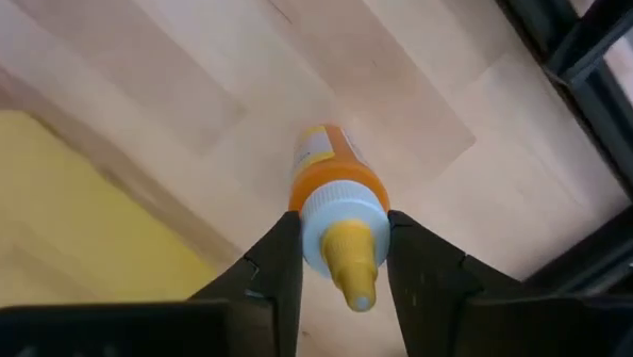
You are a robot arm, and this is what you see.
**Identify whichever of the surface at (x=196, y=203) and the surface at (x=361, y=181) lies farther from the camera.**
The surface at (x=196, y=203).

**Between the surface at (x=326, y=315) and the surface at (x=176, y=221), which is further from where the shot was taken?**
The surface at (x=326, y=315).

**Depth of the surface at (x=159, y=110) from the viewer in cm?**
Around 20.0 cm.

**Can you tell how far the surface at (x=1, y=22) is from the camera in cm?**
Around 17.9 cm.

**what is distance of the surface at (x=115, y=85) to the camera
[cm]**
Around 19.4 cm.

